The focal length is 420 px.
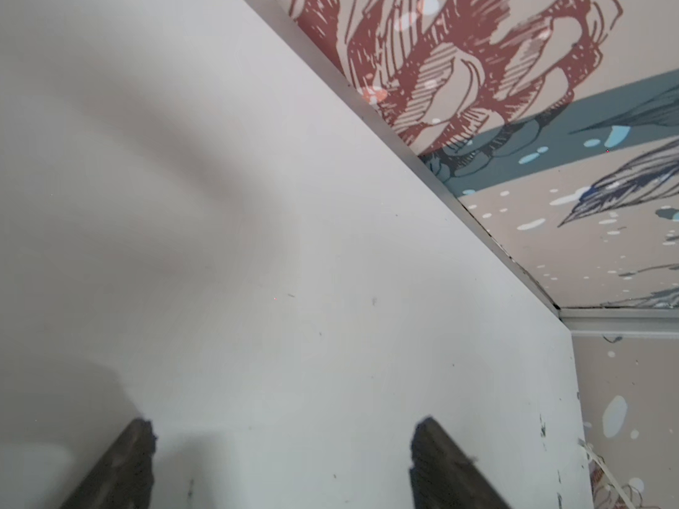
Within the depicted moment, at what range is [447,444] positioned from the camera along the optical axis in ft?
0.300

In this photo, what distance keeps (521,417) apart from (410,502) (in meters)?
0.248

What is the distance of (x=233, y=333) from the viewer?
0.126 m

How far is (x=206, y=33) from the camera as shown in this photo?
12.3cm

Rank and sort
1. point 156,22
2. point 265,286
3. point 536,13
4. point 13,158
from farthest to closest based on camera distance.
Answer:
1. point 536,13
2. point 265,286
3. point 156,22
4. point 13,158

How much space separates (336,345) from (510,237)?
39.1 centimetres

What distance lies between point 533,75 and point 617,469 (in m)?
0.750

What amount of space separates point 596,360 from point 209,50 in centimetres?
89.4

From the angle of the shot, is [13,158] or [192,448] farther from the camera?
[192,448]

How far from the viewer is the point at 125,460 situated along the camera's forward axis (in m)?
0.079

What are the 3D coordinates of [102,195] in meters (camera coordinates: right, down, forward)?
(-0.056, -0.013, 0.091)

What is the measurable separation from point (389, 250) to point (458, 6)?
11.9cm

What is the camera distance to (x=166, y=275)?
0.106 metres

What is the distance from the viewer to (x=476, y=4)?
8.08 inches

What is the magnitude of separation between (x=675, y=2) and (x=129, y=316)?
270 millimetres

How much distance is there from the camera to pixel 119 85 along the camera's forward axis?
96 millimetres

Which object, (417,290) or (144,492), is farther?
(417,290)

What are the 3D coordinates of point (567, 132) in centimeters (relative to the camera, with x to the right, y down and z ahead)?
(15.9, -8.4, 31.7)

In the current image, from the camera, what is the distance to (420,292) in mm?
254

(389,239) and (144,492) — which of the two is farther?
(389,239)

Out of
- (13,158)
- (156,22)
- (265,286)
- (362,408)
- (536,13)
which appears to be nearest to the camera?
(13,158)

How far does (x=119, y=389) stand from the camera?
0.094 m

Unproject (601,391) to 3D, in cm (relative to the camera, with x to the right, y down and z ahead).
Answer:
(44.0, 21.1, 82.5)
